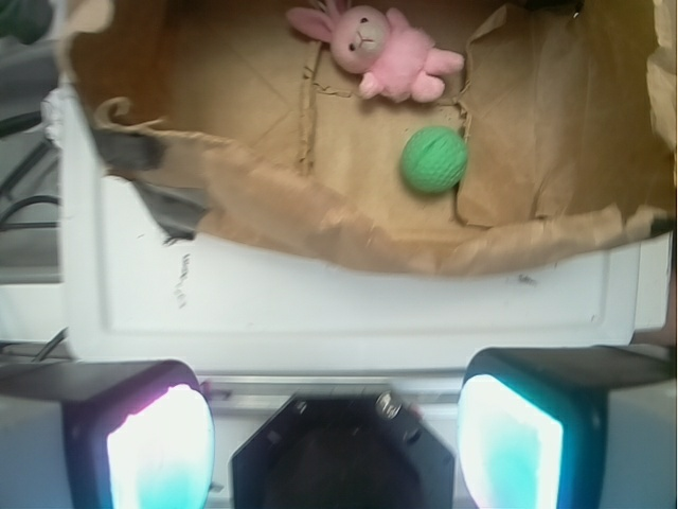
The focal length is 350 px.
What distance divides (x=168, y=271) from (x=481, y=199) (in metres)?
0.219

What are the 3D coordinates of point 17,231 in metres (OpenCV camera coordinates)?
(-0.233, -0.021, 0.248)

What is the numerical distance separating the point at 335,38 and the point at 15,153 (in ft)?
0.825

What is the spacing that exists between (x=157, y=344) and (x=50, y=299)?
0.092m

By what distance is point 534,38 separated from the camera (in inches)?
8.80

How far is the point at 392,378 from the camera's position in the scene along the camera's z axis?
0.793 ft

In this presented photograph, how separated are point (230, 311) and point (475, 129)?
0.685 ft

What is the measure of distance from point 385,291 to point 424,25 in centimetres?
18.4

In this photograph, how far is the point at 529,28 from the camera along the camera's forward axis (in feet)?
0.732

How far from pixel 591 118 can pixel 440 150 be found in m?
0.101

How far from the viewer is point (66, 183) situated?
0.236 meters

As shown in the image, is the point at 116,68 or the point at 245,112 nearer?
the point at 116,68

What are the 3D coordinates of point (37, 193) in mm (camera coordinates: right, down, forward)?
(-212, -48, 244)

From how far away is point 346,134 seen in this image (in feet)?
0.783

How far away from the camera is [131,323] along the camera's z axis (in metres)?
0.239

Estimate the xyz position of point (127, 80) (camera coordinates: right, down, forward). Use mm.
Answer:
(-113, -104, 194)

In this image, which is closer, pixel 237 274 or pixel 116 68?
pixel 116 68

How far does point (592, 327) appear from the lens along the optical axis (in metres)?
0.246

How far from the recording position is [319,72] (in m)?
0.235

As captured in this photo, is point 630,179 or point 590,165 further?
point 590,165

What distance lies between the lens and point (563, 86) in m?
0.218
